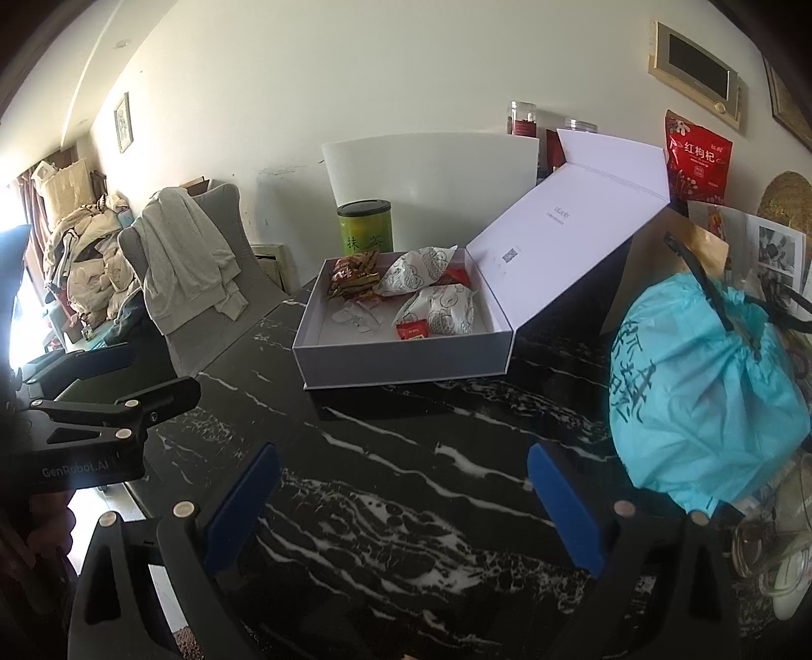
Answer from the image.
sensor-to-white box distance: 263mm.
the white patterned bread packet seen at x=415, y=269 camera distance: 389mm.
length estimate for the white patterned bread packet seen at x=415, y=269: 102mm.
